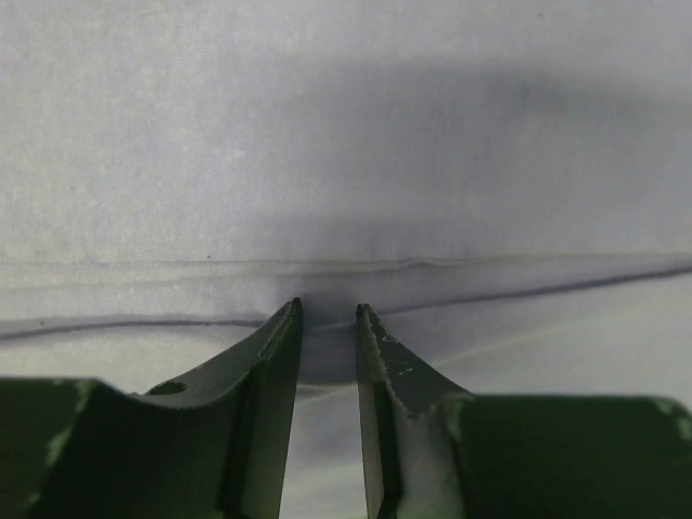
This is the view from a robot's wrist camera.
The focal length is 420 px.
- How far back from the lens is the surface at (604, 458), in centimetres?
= 3.1
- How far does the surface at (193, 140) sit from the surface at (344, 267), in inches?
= 2.5
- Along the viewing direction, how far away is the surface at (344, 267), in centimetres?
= 14.9
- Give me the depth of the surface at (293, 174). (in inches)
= 5.3
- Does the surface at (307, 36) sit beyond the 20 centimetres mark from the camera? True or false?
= False
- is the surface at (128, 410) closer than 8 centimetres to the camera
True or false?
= True
